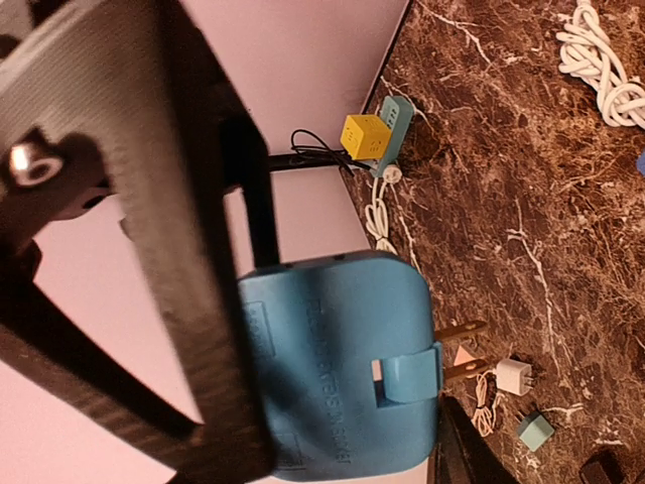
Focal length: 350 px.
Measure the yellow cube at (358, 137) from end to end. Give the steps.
Real span ≈ 8.8 cm
Opposite edges: (340, 138), (390, 136)
Span in the image = √((390 − 340)² + (138 − 136)²) = 50 px
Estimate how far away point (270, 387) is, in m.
0.081
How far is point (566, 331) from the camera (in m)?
0.320
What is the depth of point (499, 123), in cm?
37.6
